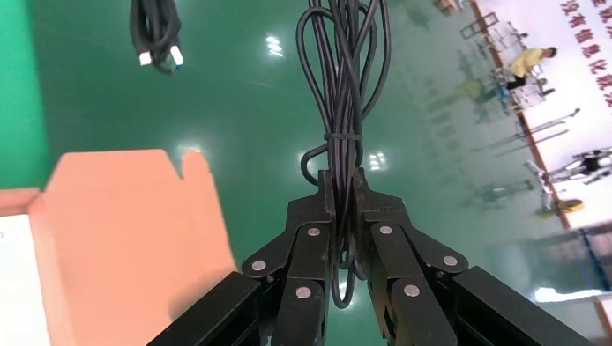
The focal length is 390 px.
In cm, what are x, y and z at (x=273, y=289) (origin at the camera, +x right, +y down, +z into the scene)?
(-0.8, 3.0, 10.0)

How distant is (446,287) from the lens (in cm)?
9.7

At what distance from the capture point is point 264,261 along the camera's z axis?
0.340 feet

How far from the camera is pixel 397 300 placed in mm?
86

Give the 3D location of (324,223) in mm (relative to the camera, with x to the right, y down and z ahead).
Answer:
(6, 16, 122)

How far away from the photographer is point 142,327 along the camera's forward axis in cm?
48.1

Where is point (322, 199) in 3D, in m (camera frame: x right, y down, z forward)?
(0.006, 0.009, 0.137)

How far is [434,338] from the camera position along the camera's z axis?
0.07m

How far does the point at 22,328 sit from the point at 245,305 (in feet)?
1.59

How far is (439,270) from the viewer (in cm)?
9.8

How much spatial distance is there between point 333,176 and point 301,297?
0.07m

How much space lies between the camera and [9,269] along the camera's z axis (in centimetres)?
44.8

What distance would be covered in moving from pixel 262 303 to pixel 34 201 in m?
0.49

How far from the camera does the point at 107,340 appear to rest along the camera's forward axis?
1.469 feet

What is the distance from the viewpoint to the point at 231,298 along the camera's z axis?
90 mm
